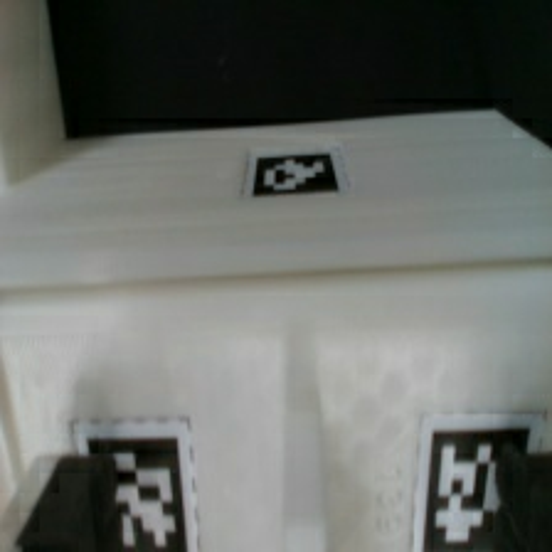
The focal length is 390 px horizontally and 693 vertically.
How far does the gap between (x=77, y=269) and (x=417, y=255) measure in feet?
0.211

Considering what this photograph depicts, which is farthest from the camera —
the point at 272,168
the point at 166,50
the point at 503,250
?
the point at 166,50

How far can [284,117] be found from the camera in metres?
0.123

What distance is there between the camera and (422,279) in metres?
0.074

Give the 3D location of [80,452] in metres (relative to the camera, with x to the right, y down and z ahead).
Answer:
(-0.043, 0.022, 0.083)

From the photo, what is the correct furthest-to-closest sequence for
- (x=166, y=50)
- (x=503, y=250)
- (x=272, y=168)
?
(x=166, y=50), (x=272, y=168), (x=503, y=250)

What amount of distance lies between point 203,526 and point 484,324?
0.064 m

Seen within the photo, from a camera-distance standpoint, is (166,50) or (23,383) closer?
(23,383)

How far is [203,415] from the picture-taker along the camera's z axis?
0.266 ft

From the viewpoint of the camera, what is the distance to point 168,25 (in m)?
0.117

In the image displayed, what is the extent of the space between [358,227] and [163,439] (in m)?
0.048

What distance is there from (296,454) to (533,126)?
0.099 metres

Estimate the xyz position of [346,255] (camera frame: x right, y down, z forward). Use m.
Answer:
(0.013, -0.002, 0.073)

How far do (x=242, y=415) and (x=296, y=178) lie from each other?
0.035 metres

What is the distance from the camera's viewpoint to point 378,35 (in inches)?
4.61

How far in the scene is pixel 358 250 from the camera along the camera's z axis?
73 millimetres

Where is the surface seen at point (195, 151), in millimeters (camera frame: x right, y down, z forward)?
(-21, -17, 97)

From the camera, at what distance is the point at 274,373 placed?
0.078 metres

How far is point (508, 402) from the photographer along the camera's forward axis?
0.079 m

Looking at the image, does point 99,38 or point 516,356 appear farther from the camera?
point 99,38

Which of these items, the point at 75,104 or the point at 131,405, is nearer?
the point at 131,405

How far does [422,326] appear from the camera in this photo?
75 millimetres

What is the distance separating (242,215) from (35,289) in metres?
0.041
